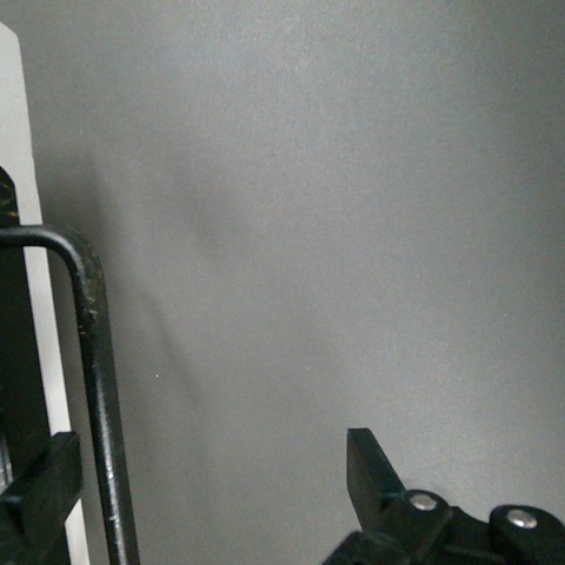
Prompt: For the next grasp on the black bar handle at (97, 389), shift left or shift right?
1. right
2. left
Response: 2

